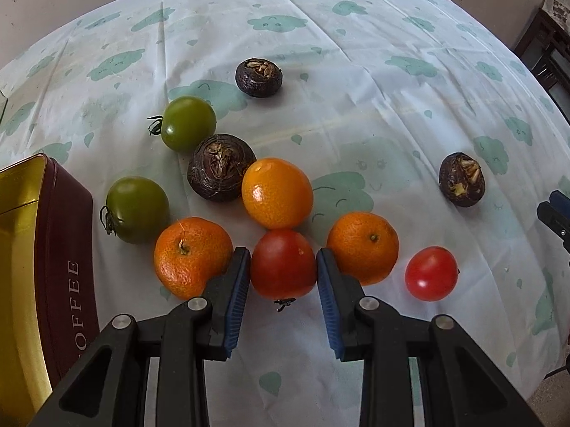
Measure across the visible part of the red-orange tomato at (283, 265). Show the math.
Actual span ≈ 3.1 cm
Opposite edges: (283, 229), (283, 299)
Span in pixels = 299 − 229 = 70 px
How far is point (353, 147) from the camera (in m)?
0.174
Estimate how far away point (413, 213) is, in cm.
15.3
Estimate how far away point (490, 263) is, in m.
0.139
